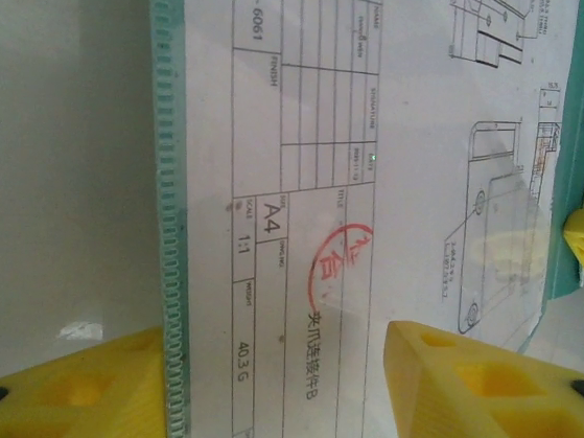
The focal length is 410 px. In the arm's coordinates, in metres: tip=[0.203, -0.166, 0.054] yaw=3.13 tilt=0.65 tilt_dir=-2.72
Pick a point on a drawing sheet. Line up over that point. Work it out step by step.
Drawing sheet: at (424, 116)
Where the gripper would land: (266, 324)
Offset right in the picture: about 0.076 m
Offset up in the picture: about 0.048 m
Picture right, in the arm's axes = (cos(yaw), sin(yaw)) = (cos(3.13), sin(3.13)) = (-1.000, 0.012)
Picture up, in the arm's axes = (-sin(yaw), cos(yaw)) = (-0.012, -1.000)
Move = offset right * picture right + offset up * picture up = 0.076 * (-1.000, 0.012) + 0.048 * (-0.012, -1.000) = (-0.077, -0.047) m
New position = tip + move = (0.203, -0.166) + (-0.077, -0.047) = (0.126, -0.213) m
Length of the move = sqrt((-0.077)^2 + (-0.047)^2) = 0.090 m
Lined up already (within 0.02 m)? 0.090 >= 0.02, so no
